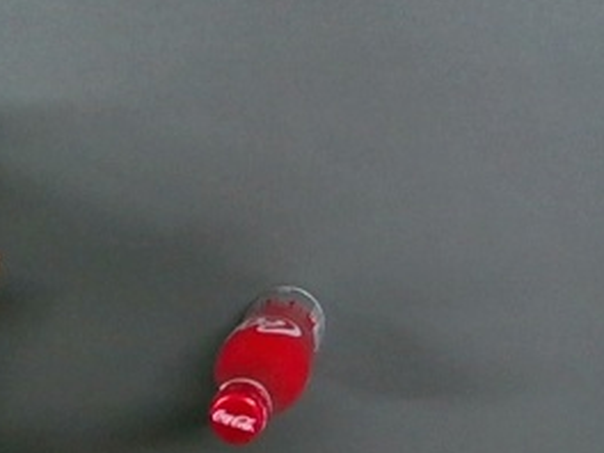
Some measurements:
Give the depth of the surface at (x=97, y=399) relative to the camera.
0.640 m
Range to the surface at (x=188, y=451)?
0.639 m
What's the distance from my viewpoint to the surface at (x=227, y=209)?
0.612 m
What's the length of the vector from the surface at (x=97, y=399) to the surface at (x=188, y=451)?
0.075 m
